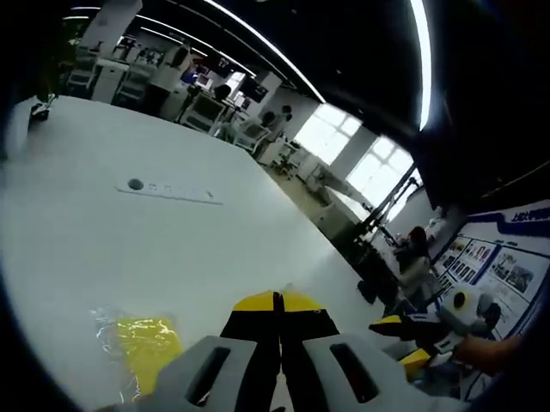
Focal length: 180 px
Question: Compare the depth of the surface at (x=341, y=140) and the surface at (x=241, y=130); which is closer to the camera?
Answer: the surface at (x=241, y=130)

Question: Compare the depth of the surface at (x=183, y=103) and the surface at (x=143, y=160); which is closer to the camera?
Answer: the surface at (x=143, y=160)

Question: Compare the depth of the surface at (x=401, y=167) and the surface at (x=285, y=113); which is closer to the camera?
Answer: the surface at (x=285, y=113)

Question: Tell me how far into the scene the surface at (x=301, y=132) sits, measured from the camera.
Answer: 5.65 meters

